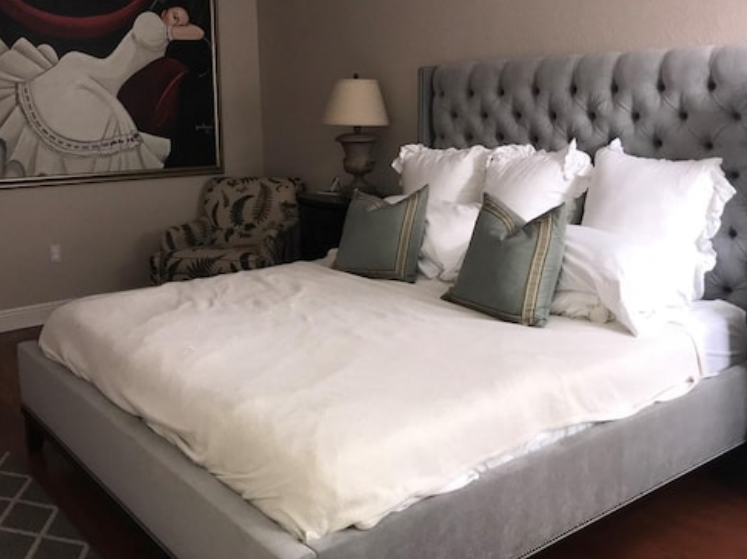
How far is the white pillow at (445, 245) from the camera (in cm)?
310.5
